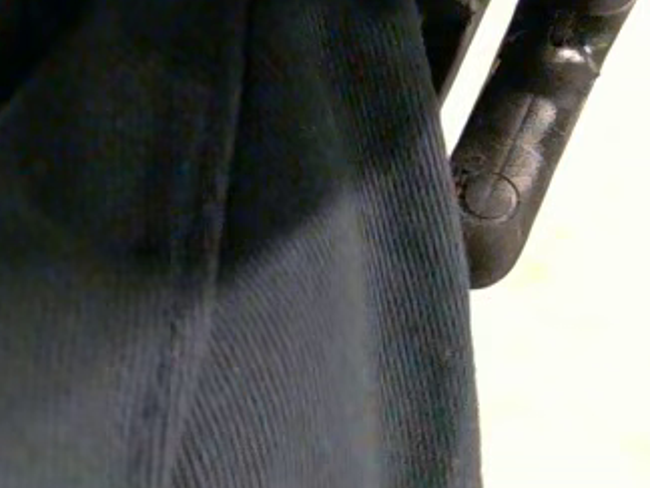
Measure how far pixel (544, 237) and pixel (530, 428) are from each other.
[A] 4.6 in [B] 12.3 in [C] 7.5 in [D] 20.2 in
A
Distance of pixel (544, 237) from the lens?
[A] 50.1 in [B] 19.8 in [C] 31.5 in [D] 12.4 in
B
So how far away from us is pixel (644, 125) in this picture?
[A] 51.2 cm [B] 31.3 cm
A
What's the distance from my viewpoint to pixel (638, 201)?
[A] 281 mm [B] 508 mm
B
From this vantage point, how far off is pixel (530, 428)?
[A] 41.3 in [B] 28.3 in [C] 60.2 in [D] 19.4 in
D
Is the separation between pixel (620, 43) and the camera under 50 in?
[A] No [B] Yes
B
